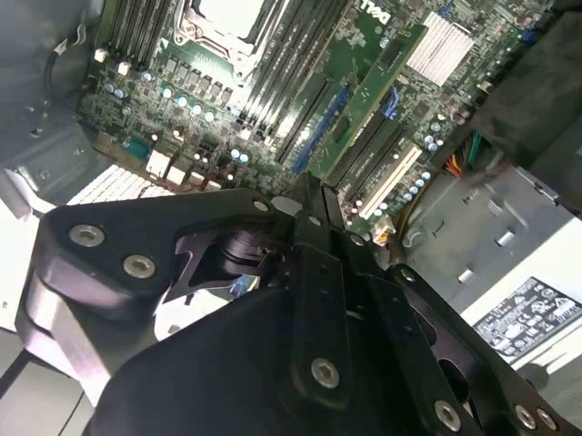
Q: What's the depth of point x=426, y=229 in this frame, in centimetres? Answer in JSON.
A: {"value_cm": 33.2}
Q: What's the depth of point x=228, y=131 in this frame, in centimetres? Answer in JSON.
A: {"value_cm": 33.9}
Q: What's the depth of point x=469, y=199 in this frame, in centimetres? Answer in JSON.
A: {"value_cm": 29.8}
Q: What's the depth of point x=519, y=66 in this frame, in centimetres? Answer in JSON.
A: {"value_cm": 27.2}
